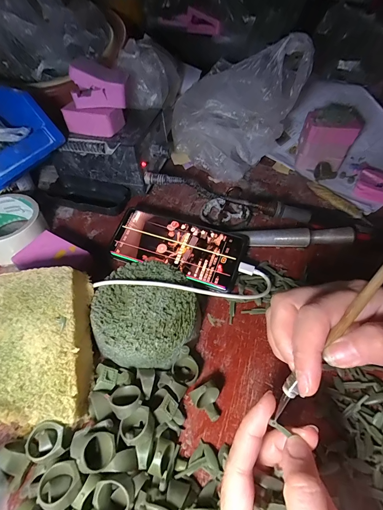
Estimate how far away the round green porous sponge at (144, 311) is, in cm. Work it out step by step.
Edge pixels: (144, 261), (143, 368)
Actual size across the line of sight ≈ 10.8 cm
Size in the image = √((144 - 143)² + (368 - 261)²) = 107 px
Focal length ≈ 290 px
Depth = focal length · actual size / size in the image = 290 · 10.8 / 107 = 29.3 cm
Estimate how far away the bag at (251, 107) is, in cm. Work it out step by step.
Edge pixels: (185, 163), (312, 41)
Actual size across the line of sight ≈ 24.3 cm
Size in the image = √((312 - 185)² + (163 - 41)²) = 176 px
Depth = focal length · actual size / size in the image = 290 · 24.3 / 176 = 40.0 cm
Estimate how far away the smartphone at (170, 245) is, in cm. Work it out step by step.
Edge pixels: (114, 234), (239, 266)
Actual size across the line of sight ≈ 15.9 cm
Size in the image = √((239 - 114)² + (266 - 234)²) = 129 px
Depth = focal length · actual size / size in the image = 290 · 15.9 / 129 = 35.7 cm
